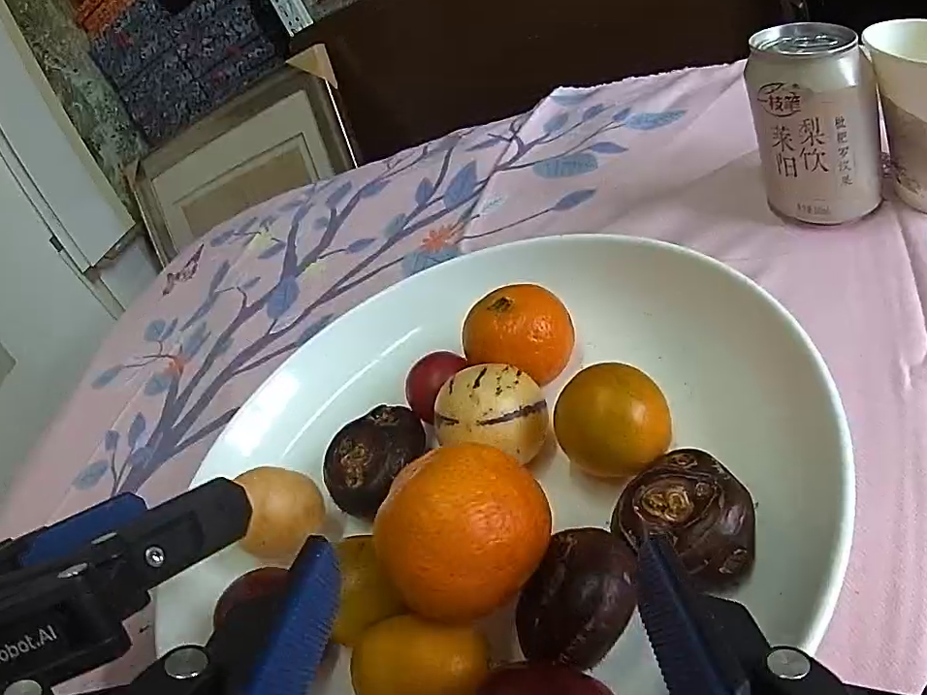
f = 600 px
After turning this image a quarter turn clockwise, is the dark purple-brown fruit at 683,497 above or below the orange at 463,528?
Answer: Below.
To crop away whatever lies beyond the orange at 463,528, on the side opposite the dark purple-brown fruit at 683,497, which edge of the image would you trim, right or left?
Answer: Left.
